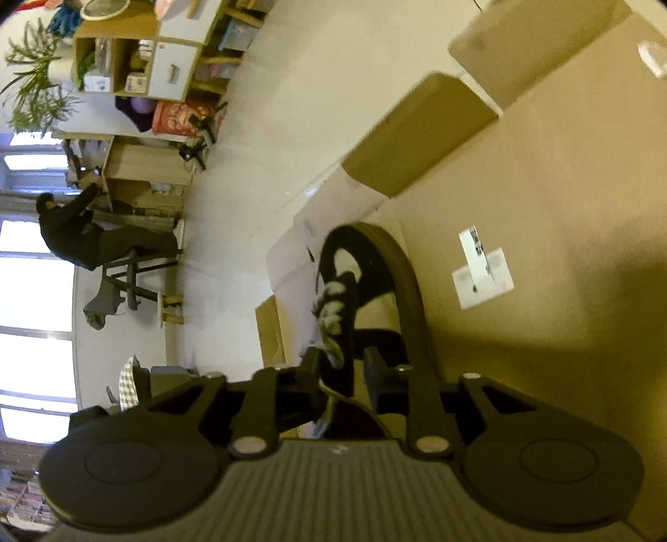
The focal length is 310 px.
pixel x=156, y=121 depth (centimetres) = 132
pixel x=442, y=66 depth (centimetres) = 23
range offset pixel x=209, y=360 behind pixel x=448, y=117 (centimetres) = 83
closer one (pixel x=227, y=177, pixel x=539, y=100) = pixel x=539, y=100
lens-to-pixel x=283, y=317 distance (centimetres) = 46
